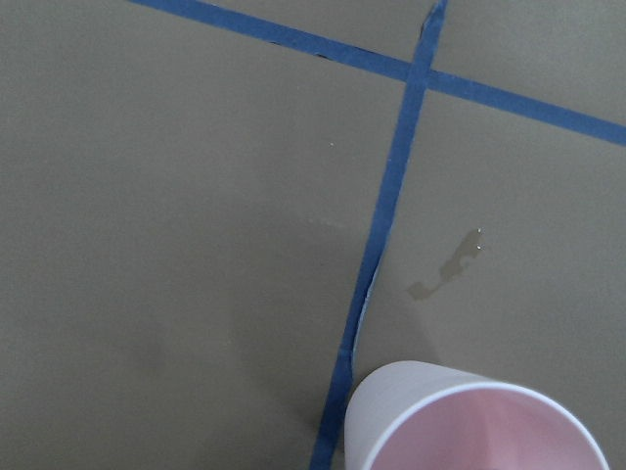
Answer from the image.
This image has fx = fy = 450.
The camera sees the surface at (x=340, y=92) at a depth of 22 cm.
Seen from the camera, the surface at (x=479, y=426) lies at a depth of 21 cm.
From where the picture was taken, the surface at (x=359, y=131) is about 22 cm away.
